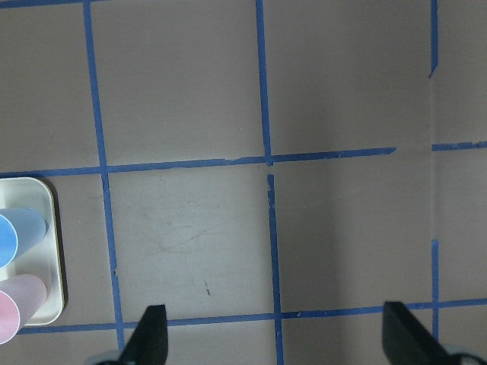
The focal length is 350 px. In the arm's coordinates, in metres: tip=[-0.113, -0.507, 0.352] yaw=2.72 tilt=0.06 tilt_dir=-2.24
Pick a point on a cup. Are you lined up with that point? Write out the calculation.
Cup: at (23, 292)
Where the gripper would land: (252, 208)
Gap right in the image: about -0.312 m
Gap up in the image: about -0.101 m
Image right, in the arm's axes = (cos(yaw), sin(yaw)) = (cos(2.72), sin(2.72)) = (-0.912, 0.409)
Image up, in the arm's axes = (-sin(yaw), cos(yaw)) = (-0.409, -0.912)
Move = gap right * image right + gap up * image up = -0.312 * (-0.912, 0.409) + (-0.101) * (-0.409, -0.912) = (0.326, -0.035) m
Goal = tip + move = (-0.113, -0.507) + (0.326, -0.035) = (0.213, -0.542) m
Distance to move = sqrt(0.326^2 + (-0.035)^2) = 0.328 m
Lined up (within 0.02 m)? 0.328 >= 0.02, so no
